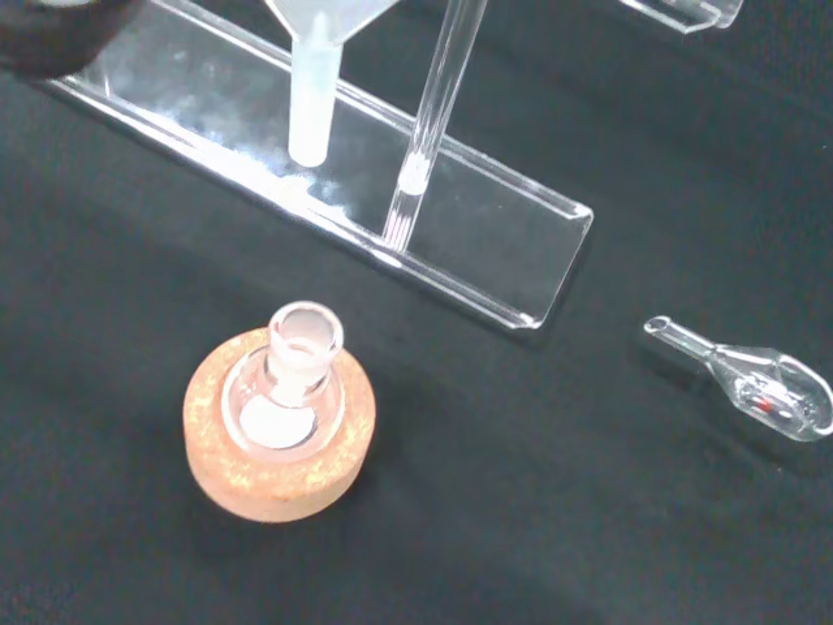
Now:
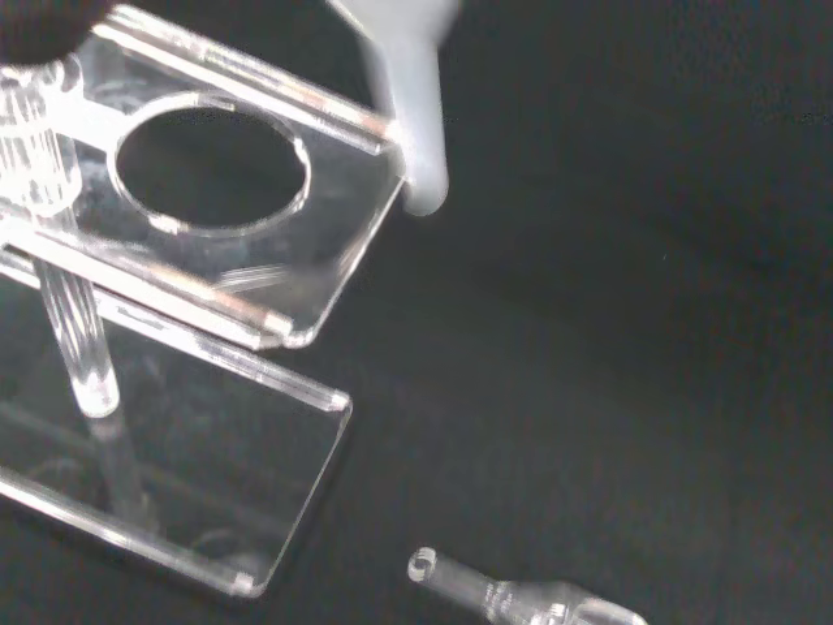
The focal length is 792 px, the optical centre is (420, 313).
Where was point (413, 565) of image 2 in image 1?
[648, 327]
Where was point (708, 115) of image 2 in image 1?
out of view
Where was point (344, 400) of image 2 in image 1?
[586, 210]
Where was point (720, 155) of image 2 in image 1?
out of view
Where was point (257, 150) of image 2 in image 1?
[498, 30]
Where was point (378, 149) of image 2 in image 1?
out of view
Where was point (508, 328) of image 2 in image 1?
[706, 178]
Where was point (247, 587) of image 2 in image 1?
[528, 324]
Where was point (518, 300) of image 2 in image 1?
[713, 159]
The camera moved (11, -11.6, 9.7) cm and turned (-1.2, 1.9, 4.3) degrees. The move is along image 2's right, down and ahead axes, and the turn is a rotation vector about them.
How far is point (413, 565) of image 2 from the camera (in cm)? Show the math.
Match in image 1: (648, 327)
Lens distortion: small
Without the rotation = (648, 327) rotated by (1.2, -1.9, -4.3) degrees = (620, 294)
Disparity in y = 294 - 565 = -271 px
Pixels from centre = 294 - 313 = -19 px
Depth = (focal length * move down - pixels from centre * move ahead) / disparity = (792 * (-11.6) - (-19) * 9.7) / (-271) = (-9187.2 - (-184.3)) / (-271) = -9002.9 / (-271) = 33.2 cm
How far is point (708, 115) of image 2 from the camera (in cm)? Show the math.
Match in image 1: out of view, so can't triangulate
Estimated depth ≈ 53.3 cm
